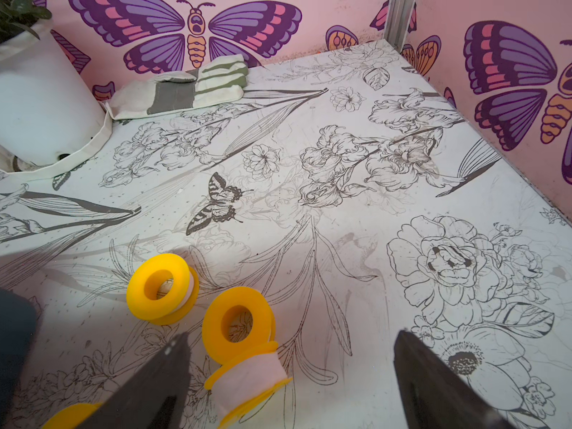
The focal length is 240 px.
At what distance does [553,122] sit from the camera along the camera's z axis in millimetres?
278

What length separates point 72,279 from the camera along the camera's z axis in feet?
0.891

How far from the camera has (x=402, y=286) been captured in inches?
8.98

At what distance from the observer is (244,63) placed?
1.514 feet

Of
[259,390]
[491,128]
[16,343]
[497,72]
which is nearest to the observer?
[259,390]

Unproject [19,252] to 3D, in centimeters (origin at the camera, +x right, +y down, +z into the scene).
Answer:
(-31.9, 4.2, 29.8)

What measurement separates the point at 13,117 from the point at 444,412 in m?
0.484

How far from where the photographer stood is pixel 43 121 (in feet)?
1.071

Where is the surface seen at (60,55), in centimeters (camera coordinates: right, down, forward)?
(-30.2, -19.9, 32.7)

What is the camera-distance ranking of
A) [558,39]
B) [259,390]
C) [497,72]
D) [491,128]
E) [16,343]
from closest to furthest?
[259,390] → [16,343] → [558,39] → [497,72] → [491,128]

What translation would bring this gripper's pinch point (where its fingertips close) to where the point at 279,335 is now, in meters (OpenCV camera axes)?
(-0.009, 0.052, 0.123)

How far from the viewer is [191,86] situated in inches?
17.42

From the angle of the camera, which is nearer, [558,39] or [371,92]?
[558,39]

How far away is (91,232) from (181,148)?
0.502ft

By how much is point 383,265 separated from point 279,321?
11.4 cm

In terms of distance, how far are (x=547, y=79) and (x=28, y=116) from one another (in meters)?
0.641

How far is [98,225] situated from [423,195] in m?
0.397

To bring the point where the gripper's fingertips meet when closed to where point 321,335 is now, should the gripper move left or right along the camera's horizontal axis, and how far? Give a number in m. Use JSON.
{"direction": "right", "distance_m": 0.029}

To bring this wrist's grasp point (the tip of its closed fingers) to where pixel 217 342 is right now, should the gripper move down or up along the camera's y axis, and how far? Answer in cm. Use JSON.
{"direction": "down", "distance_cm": 4.7}

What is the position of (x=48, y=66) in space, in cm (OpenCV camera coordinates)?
(-29.9, -17.4, 30.8)

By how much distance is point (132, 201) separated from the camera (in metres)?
0.321

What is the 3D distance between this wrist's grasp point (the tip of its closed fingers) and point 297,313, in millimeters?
136

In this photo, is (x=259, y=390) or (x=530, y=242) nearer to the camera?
(x=259, y=390)

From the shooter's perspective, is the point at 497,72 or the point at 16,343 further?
the point at 497,72

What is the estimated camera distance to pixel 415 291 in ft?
0.737

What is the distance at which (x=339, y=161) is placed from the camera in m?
0.320

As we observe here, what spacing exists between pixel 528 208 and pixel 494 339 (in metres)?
0.148
